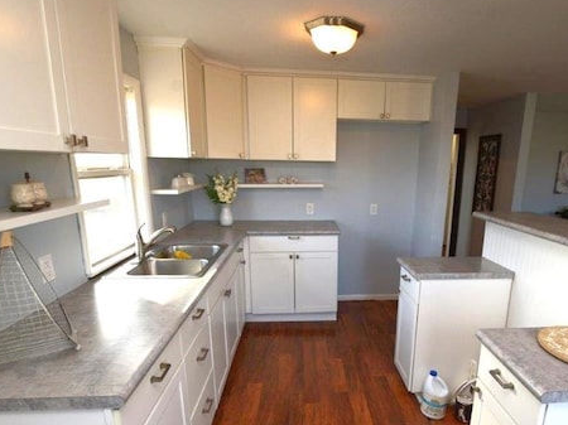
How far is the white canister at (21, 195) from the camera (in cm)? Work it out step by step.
Edge pixels: (10, 194), (35, 194)
Physical size ≈ 8.7 cm
Size in the image = 35 − 10 = 25 px
Focal length ≈ 350 px
Distance = focal length × physical size ÷ size in the image = 350 × 8.7 ÷ 25 = 121.8 cm
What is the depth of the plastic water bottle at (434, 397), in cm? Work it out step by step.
Edge pixels: (437, 371), (424, 416)
Physical size ≈ 28.9 cm
Size in the image = √((437 − 424)² + (416 − 371)²) = 47 px
Distance = focal length × physical size ÷ size in the image = 350 × 28.9 ÷ 47 = 215.2 cm
